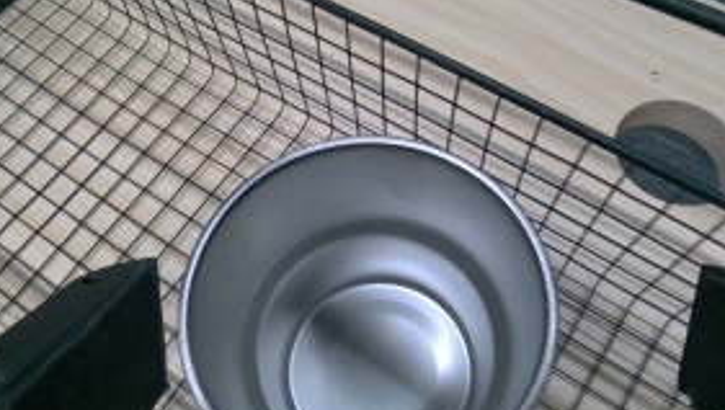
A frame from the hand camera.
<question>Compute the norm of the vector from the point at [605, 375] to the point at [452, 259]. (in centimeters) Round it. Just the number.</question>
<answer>8</answer>
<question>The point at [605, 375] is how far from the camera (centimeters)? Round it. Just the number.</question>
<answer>19</answer>
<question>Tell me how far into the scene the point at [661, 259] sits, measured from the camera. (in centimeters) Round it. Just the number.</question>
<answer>20</answer>
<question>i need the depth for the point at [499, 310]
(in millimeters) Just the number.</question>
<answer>140</answer>
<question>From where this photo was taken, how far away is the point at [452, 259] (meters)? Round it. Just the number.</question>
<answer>0.15</answer>
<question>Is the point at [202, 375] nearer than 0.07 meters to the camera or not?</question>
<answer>No.</answer>
